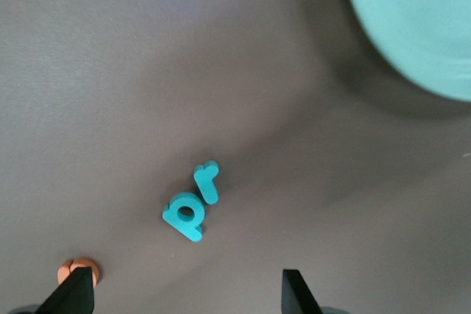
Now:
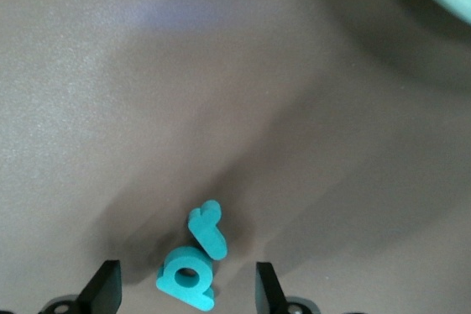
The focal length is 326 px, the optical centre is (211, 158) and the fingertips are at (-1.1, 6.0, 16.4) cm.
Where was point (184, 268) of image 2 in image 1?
[185, 206]
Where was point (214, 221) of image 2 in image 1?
[212, 175]
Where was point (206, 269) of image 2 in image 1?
[200, 210]
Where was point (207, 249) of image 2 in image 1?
[204, 195]
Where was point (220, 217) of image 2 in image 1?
[217, 173]
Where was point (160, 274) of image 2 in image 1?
[167, 208]
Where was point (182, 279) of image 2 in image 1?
[182, 214]
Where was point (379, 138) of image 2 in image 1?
[338, 136]
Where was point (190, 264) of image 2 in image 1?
[189, 204]
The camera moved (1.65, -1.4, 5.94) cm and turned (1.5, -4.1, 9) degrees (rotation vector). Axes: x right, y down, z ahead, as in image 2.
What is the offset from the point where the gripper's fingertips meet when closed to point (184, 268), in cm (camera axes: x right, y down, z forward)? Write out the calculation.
Match in image 1: (185, 206)
Lens distortion: small
Without the rotation = (185, 206) rotated by (-1.5, 4.1, -9) degrees = (217, 216)
Shift in y = 216 - 268 = -52 px
Pixels from centre = 216 - 158 = 58 px
Depth = (focal length · move down - pixels from centre · move ahead) / shift = (326 · (-1.4) - 58 · 5.94) / (-52) = (-456.4 - 344.52) / (-52) = -800.92 / (-52) = 15.4 cm
Right of the camera = (x - centre x) · depth / focal length = (184 - 211) · 15.4 / 326 = -1.3 cm
Down from the camera = (y - centre y) · depth / focal length = (268 - 158) · 15.4 / 326 = 5.2 cm
Offset = (right, down, depth) - fingertips = (-1.3, 5.2, 15.4) - (-1.1, 6.0, 16.4) = (-0.2, -0.8, -1.0) cm
Between the fingers? yes
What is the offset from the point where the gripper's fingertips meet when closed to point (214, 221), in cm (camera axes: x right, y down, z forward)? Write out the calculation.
Match in image 1: (212, 175)
Lens distortion: small
Without the rotation = (212, 175) rotated by (-1.5, 4.1, -9) degrees = (239, 181)
Shift in y = 181 - 221 = -40 px
Pixels from centre = 181 - 158 = 23 px
Depth = (focal length · move down - pixels from centre · move ahead) / shift = (326 · (-1.4) - 23 · 5.94) / (-40) = (-456.4 - 136.62) / (-40) = -593.02 / (-40) = 14.8 cm
Right of the camera = (x - centre x) · depth / focal length = (214 - 211) · 14.8 / 326 = 0.1 cm
Down from the camera = (y - centre y) · depth / focal length = (221 - 158) · 14.8 / 326 = 2.9 cm
Offset = (right, down, depth) - fingertips = (0.1, 2.9, 14.8) - (-1.1, 6.0, 16.4) = (1.2, -3.1, -1.6) cm
Between the fingers? no
